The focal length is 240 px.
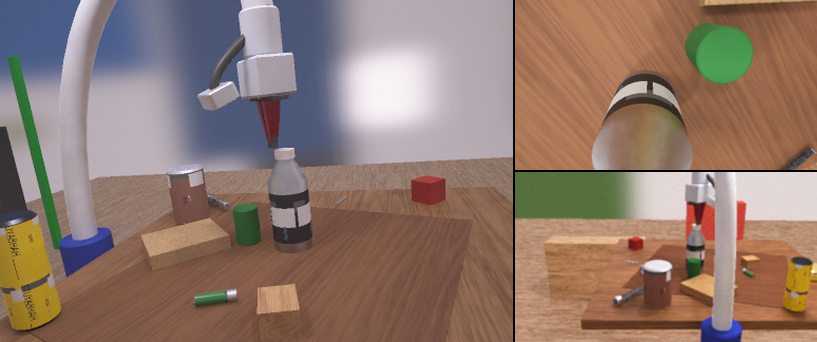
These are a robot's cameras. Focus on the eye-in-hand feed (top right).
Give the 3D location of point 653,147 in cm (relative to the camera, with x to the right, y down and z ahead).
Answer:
(-0.6, 3.2, 11.8)

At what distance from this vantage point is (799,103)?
0.254 m

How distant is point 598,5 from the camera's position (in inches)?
8.39

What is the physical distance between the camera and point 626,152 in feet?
0.379

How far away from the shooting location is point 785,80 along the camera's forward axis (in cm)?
24.6

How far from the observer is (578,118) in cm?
24.3

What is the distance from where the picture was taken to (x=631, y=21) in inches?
8.62

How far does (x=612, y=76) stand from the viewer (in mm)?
233

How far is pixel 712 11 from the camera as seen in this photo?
22.1 centimetres

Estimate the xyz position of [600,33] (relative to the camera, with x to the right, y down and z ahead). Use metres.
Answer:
(-0.061, -0.047, 0.220)

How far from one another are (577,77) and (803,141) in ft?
0.835

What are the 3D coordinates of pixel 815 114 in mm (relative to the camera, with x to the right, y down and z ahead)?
(160, 32, 259)

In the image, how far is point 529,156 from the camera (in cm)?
25.2
